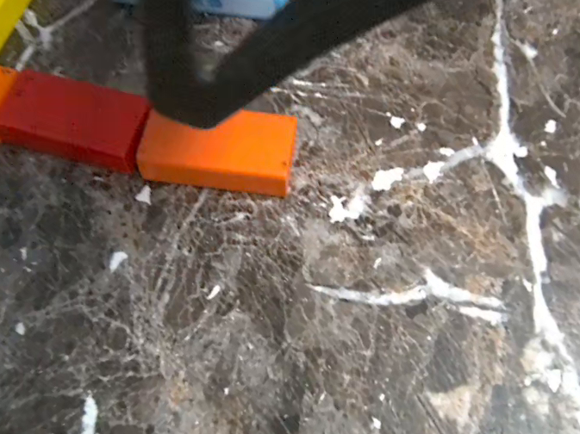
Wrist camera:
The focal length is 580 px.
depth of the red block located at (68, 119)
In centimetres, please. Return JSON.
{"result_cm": 23.8}
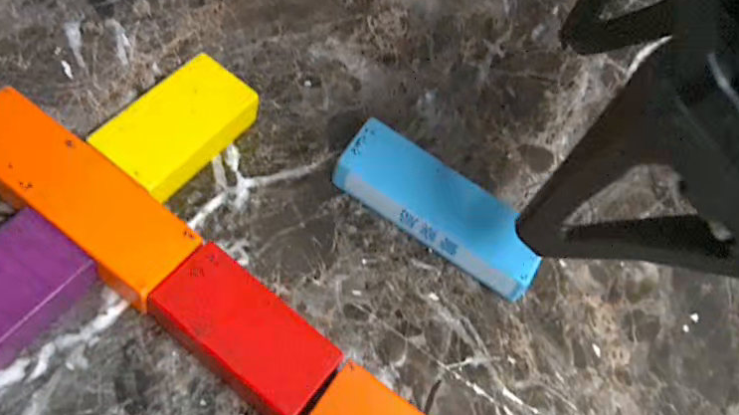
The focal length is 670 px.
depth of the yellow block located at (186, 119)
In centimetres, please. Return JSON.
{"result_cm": 25.0}
